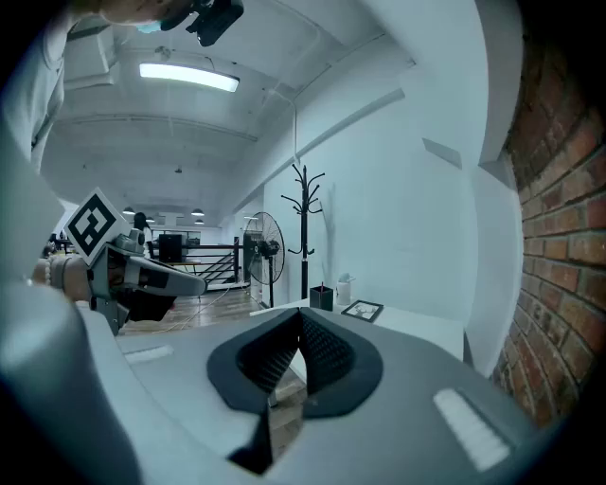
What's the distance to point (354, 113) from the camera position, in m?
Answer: 0.94 m
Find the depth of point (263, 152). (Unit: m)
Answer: 2.51 m
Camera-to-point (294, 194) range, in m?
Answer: 1.68 m
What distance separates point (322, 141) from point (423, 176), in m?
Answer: 1.06 m
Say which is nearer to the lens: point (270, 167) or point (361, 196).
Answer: Point (361, 196)
